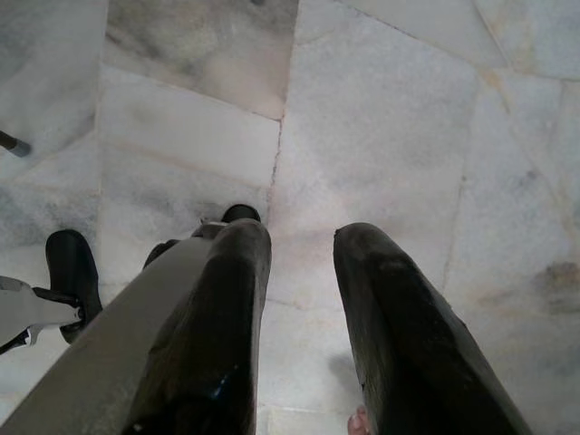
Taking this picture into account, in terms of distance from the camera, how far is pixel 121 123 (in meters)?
0.621

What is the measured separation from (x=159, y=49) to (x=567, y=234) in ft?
2.571

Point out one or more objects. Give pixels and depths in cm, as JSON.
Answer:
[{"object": "pale floor", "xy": [381, 136], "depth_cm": 63.1}]

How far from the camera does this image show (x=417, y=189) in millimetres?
638

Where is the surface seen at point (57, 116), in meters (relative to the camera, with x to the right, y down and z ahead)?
(-0.392, -0.162, 0.618)

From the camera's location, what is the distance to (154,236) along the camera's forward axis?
634mm

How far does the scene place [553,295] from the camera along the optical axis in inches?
26.02

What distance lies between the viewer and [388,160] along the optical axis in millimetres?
634

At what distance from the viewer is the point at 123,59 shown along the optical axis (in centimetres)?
61.5

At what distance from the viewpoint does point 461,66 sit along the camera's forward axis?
62.9 cm

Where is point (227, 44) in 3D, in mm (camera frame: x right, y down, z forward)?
(-105, -281, 617)

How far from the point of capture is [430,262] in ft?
2.129

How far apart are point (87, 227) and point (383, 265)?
66.9 centimetres

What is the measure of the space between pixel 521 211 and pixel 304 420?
543 millimetres

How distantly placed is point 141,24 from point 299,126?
1.029 ft
